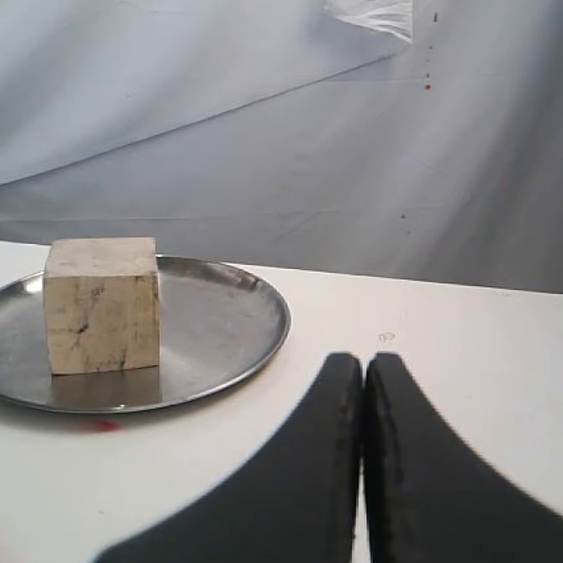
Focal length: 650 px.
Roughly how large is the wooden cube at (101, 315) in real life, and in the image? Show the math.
True span ≈ 10.7 cm
Opposite edges: (101, 239), (101, 371)
Apparent span = 371 - 239 = 132 px
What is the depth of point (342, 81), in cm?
116.9
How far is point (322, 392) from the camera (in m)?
0.098
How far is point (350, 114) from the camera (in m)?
1.191
